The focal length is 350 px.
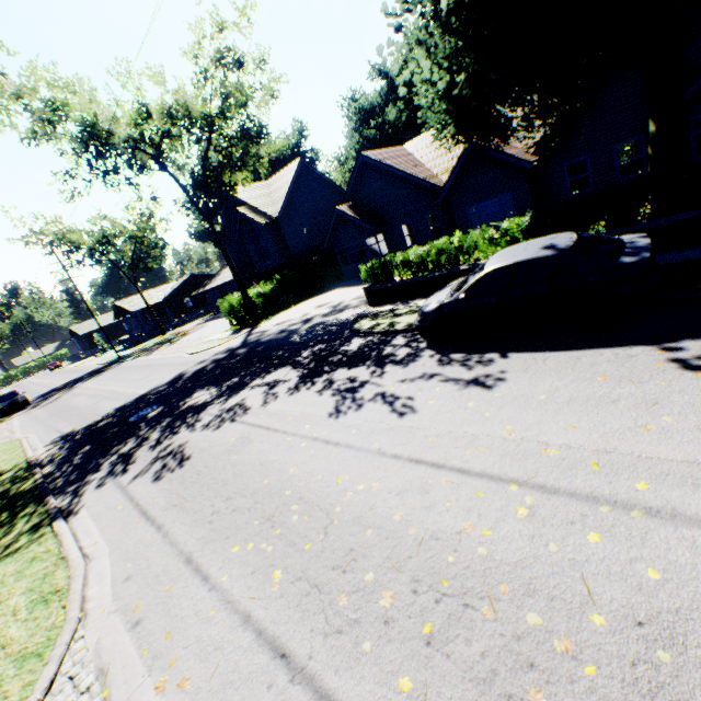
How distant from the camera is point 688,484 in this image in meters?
3.32

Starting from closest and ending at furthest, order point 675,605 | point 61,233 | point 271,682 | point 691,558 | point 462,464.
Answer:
point 675,605, point 691,558, point 271,682, point 462,464, point 61,233

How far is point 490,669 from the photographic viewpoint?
2594 mm

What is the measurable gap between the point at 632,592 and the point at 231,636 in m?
3.67

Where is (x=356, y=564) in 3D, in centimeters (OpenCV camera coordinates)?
(7, 234, 383)

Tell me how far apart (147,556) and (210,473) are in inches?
72.6

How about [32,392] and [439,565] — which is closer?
[439,565]

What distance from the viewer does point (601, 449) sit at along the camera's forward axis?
13.3 feet

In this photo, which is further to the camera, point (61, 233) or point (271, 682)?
point (61, 233)

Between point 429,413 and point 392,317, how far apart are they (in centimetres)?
679

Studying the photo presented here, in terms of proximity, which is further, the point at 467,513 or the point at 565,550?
the point at 467,513

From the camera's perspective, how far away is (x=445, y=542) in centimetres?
368

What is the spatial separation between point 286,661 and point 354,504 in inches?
71.4

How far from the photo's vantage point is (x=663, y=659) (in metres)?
2.32

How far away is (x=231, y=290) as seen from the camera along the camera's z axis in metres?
42.0

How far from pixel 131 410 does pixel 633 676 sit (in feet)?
53.6

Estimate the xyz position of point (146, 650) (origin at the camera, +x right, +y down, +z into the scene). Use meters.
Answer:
(-2.22, 3.26, 3.81)

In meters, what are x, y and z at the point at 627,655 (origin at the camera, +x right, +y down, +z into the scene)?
(1.89, 2.09, 2.40)

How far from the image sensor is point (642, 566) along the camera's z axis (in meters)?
2.85

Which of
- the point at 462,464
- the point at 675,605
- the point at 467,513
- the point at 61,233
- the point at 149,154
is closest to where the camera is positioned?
the point at 675,605

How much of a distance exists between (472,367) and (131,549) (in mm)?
6750

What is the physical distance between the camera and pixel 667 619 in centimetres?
250

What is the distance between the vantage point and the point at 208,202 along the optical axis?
23234mm
